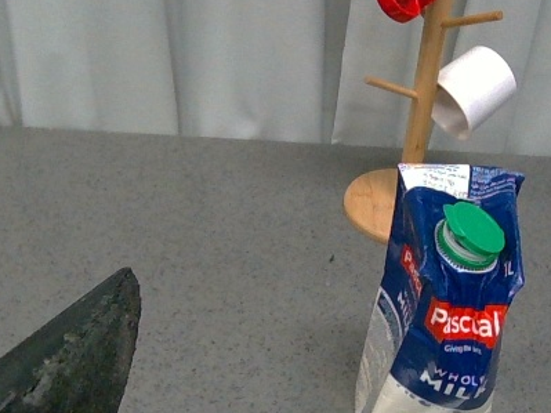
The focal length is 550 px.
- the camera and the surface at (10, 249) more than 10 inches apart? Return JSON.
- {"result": true}
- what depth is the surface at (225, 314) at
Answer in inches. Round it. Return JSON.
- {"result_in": 18}
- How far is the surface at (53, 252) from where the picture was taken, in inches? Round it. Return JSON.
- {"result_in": 21}
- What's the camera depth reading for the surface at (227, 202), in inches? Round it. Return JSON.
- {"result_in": 24}
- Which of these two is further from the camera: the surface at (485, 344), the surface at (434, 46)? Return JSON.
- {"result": "surface at (434, 46)"}
